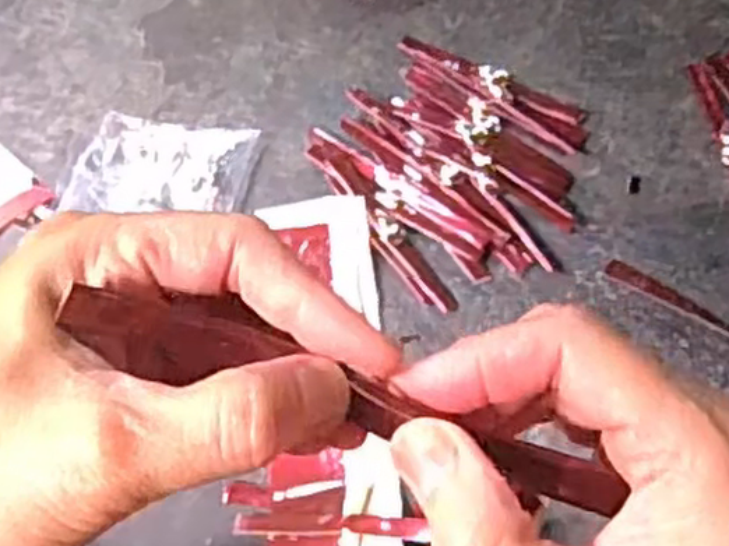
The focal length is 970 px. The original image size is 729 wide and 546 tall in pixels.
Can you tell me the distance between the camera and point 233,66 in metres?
0.737

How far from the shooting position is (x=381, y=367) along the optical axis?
24.3 centimetres

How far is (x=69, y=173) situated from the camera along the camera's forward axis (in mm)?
689

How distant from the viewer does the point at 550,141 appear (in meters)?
0.681

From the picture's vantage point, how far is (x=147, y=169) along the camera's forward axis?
2.271ft

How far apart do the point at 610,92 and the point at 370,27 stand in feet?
0.623

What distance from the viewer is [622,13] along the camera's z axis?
2.342 feet

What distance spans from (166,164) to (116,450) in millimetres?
507

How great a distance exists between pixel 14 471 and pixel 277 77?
55.6 centimetres

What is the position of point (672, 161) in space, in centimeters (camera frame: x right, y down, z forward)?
(21.6, -7.9, 67.1)

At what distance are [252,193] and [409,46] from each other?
0.168m

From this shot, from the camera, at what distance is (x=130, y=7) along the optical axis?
0.758 m

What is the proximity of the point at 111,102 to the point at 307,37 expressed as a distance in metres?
0.157

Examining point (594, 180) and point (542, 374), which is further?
point (594, 180)

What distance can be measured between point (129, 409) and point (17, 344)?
0.030 metres

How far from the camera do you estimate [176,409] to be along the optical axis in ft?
0.708

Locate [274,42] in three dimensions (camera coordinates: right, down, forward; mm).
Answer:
(-70, -180, 742)

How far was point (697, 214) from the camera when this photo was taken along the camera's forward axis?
65.9cm

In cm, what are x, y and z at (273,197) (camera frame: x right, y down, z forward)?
(-6.5, -5.5, 69.3)
